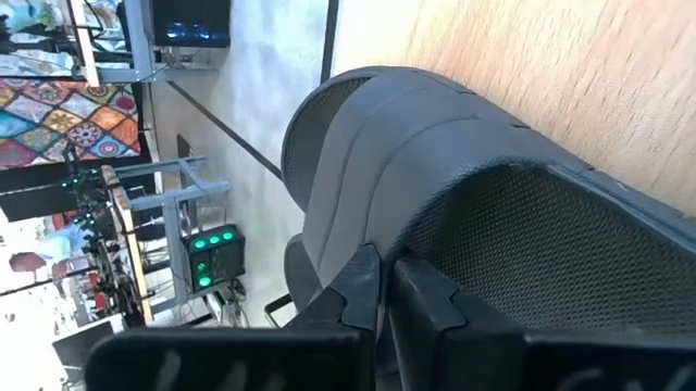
the spot at (465, 125) camera range (centimetres) = 10
3D dist the spot at (20, 355) to the spot at (409, 360) (centimetres) = 353
direct distance the spot at (212, 298)–the spot at (16, 171) (centimetres) = 265
the spot at (276, 246) depth value (centimetres) = 250
line length the spot at (465, 125) to the spot at (276, 246) (centimetres) = 250
distance from camera to the spot at (212, 298) (centimetres) = 328
